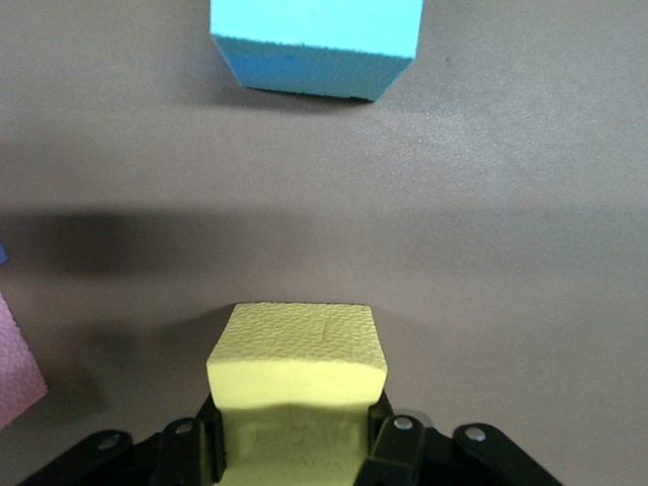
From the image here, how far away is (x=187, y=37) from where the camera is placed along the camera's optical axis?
16.0 centimetres

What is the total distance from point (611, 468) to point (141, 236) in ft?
0.857

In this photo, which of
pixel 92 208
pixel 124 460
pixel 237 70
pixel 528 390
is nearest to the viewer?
pixel 124 460

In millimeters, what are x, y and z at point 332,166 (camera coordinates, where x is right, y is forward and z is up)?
(3, 172, 34)

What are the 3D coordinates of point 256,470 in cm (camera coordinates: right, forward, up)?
(-2.2, 12.5, -7.3)

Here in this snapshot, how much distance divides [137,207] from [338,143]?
9.3cm

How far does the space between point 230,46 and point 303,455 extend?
129 millimetres

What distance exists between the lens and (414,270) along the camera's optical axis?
182 mm

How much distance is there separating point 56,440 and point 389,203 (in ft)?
0.632

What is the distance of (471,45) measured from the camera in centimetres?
16.8

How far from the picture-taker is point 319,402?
122 mm

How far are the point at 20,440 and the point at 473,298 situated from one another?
224mm

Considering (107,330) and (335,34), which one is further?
(107,330)

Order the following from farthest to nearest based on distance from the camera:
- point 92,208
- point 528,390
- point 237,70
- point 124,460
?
1. point 528,390
2. point 92,208
3. point 237,70
4. point 124,460

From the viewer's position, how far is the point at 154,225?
6.80 inches

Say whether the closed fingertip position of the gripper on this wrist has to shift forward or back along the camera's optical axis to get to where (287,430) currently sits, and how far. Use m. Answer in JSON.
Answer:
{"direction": "back", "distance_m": 0.040}

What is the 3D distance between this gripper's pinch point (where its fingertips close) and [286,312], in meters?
0.032

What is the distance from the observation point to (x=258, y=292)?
0.180m

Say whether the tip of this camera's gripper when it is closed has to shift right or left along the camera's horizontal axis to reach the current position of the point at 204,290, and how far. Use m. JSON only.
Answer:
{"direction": "left", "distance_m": 0.045}

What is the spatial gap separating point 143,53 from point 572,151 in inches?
7.56

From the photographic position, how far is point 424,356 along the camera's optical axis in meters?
0.188

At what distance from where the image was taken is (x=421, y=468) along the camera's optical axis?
103 mm

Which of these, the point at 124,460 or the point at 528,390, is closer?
the point at 124,460

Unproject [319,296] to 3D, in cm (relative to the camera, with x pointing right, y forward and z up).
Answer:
(-0.3, 18.1, -2.4)

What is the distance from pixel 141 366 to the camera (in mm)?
181

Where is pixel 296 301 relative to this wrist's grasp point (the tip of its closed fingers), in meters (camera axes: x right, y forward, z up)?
(-0.003, 0.017, 0.034)

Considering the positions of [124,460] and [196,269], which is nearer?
[124,460]
